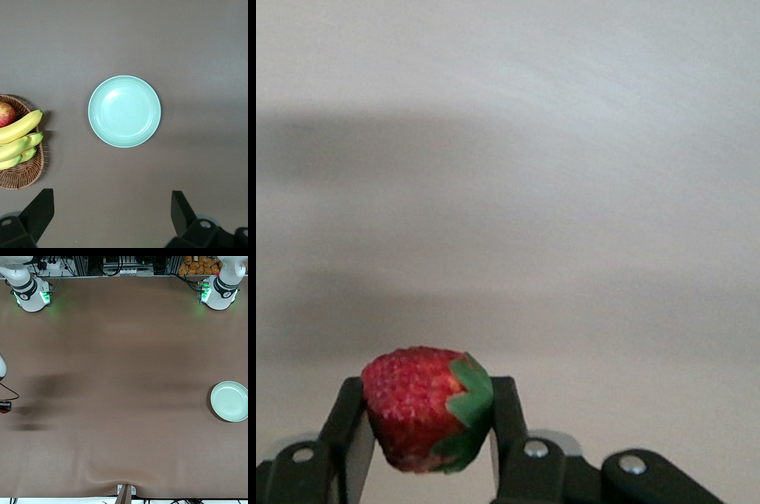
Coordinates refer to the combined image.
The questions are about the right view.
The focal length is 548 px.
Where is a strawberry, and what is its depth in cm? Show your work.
Location: (424, 408)
Endpoints: (426, 348), (426, 472)
Span in the image = 472 - 348 = 124 px
Real span ~ 3.1 cm
Distance from the camera = focal length * real span / span in the image = 548 * 3.1 / 124 = 13.7 cm
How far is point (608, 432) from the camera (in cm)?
26.5
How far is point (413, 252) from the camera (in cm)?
24.7
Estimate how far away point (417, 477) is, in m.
0.268
